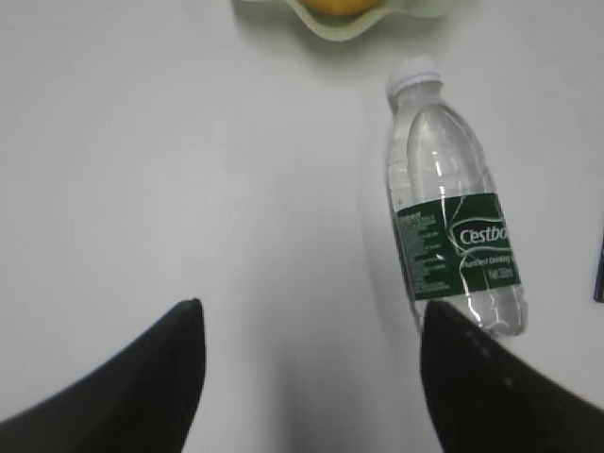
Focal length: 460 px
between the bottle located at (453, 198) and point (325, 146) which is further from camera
Point (325, 146)
